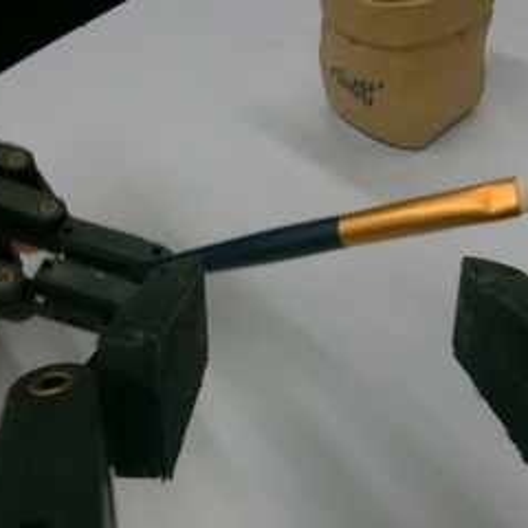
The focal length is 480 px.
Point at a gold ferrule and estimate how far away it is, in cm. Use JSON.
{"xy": [485, 203], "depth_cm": 9.0}
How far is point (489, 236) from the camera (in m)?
0.20
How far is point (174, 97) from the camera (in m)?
0.33
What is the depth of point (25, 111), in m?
0.36
